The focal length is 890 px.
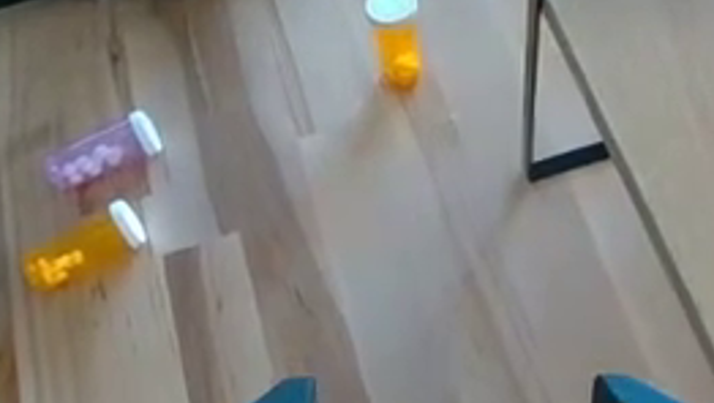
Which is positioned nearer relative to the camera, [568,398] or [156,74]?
[568,398]

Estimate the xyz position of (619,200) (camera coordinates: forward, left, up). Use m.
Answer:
(0.464, -0.139, 0.000)

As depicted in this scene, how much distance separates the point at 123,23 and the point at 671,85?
0.373 metres

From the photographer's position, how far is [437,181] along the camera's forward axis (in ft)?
1.593

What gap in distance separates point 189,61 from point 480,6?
7.11 inches

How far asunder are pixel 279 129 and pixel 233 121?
0.029m

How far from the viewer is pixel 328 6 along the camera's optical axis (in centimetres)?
55.9

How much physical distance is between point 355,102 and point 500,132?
0.282 ft

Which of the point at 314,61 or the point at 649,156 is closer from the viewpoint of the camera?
the point at 649,156

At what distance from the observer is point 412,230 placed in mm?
473

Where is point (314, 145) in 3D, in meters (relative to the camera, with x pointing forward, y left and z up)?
(0.510, 0.024, 0.031)

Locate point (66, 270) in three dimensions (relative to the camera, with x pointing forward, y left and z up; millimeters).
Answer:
(481, 157, -38)

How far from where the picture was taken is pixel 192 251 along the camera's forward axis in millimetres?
487

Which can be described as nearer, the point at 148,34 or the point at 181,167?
the point at 181,167

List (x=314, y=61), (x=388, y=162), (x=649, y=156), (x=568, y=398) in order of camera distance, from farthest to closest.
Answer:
(x=314, y=61), (x=388, y=162), (x=568, y=398), (x=649, y=156)

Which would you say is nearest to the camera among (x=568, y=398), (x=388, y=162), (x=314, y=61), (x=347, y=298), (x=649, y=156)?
(x=649, y=156)

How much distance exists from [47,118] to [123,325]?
0.502 ft

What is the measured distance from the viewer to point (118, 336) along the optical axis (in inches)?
18.40

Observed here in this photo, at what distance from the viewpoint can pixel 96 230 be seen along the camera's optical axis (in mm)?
487

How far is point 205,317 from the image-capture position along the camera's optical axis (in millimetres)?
466

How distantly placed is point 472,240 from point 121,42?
10.35 inches

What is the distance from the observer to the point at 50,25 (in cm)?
58.4

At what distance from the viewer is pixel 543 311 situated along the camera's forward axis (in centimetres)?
43.9
